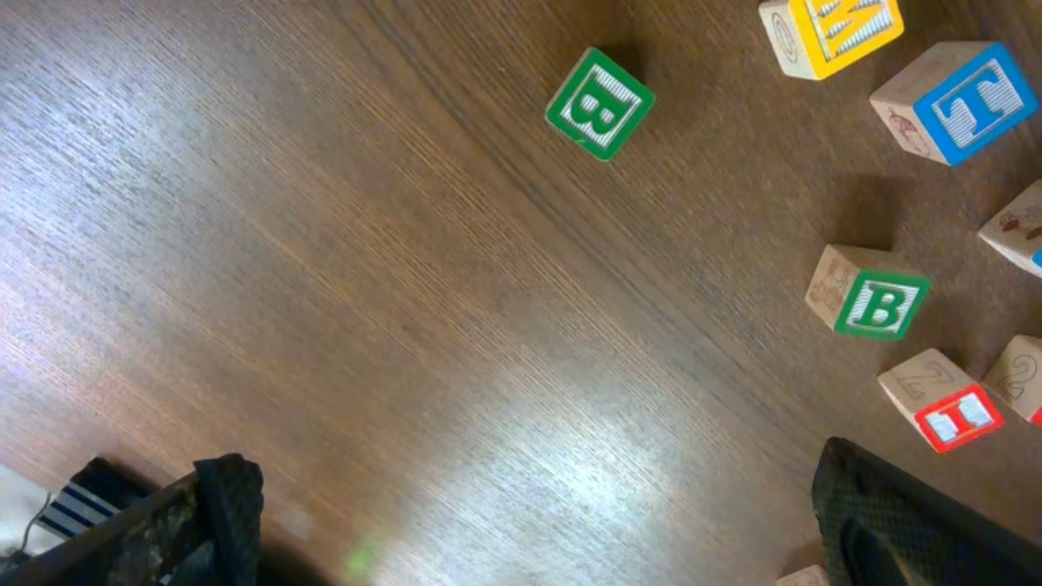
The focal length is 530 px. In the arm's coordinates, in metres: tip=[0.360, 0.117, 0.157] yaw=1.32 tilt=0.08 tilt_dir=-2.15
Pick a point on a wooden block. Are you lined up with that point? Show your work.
Wooden block: at (956, 98)
Going straight down, the gripper lands at: (548, 219)
Gap right in the picture ≈ 0.141 m
Gap up in the picture ≈ 0.059 m
Picture right, in the arm's axes = (cos(yaw), sin(yaw)) = (cos(1.32), sin(1.32)) = (0.248, 0.969)
Picture up, in the arm's axes = (-sin(yaw), cos(yaw)) = (-0.969, 0.248)
Move = gap right × picture right + gap up × picture up = 0.141 × (0.248, 0.969) + 0.059 × (-0.969, 0.248) = (-0.022, 0.151) m
Goal = tip + move = (0.360, 0.117) + (-0.022, 0.151) = (0.338, 0.268) m
Distance to move = √((-0.022)² + 0.151²) = 0.153 m
Lined up (within 0.02 m)? 0.153 ≥ 0.02, so no
